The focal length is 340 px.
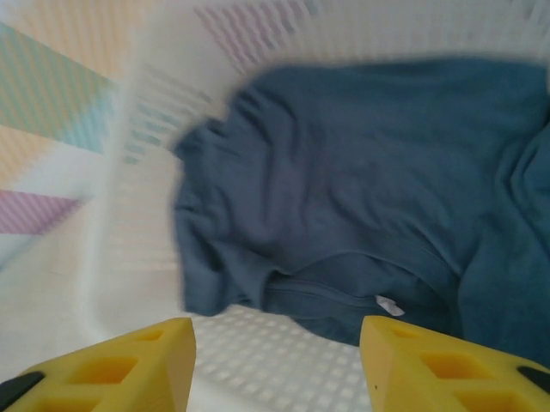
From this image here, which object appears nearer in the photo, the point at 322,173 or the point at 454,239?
the point at 454,239

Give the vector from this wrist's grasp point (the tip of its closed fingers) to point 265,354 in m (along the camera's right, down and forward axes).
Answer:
(-0.005, 0.065, 0.134)

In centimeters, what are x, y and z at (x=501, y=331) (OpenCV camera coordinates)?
(13.1, 7.1, 19.0)

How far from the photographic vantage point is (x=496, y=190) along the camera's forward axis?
213 mm

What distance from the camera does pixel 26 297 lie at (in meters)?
0.440

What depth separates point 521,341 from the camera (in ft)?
0.599

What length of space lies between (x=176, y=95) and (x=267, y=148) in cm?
8.9

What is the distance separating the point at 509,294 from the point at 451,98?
0.127 meters

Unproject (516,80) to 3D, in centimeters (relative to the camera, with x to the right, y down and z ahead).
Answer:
(15.0, -7.8, 20.4)

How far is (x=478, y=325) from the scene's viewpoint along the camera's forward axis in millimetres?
198

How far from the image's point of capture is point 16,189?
1.176ft

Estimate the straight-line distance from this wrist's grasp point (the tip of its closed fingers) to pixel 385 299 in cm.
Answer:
15.6

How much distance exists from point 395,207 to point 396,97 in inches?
3.08

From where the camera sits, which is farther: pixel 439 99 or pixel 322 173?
pixel 322 173

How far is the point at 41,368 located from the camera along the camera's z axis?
65mm

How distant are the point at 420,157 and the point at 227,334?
0.186 metres

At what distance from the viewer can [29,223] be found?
41.9 cm

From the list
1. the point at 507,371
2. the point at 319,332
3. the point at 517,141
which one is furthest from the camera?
the point at 319,332

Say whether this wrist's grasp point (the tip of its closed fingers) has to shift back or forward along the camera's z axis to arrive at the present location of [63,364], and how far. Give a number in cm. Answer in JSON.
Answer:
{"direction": "back", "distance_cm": 2.6}

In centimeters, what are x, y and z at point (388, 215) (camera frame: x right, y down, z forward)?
(8.4, 0.6, 24.1)

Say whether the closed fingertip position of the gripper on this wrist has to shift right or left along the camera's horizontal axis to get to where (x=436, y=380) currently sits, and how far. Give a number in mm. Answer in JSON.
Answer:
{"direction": "right", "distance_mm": 28}

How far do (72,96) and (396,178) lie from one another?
28.0 cm

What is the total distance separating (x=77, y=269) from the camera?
0.405 m

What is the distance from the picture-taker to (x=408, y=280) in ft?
0.736

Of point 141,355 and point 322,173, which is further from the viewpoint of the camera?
point 322,173

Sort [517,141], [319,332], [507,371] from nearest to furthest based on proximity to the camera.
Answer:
1. [507,371]
2. [517,141]
3. [319,332]

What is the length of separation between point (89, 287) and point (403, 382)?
24.6 centimetres
